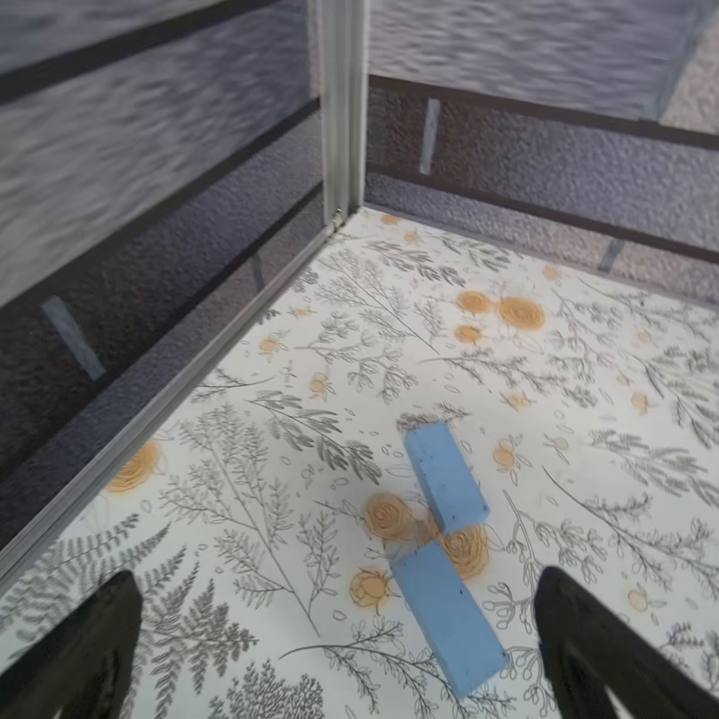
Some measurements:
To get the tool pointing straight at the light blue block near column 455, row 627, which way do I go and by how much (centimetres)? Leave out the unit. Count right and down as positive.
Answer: (6.1, 11.4)
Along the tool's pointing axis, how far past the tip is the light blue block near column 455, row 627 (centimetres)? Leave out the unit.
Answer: 6.0
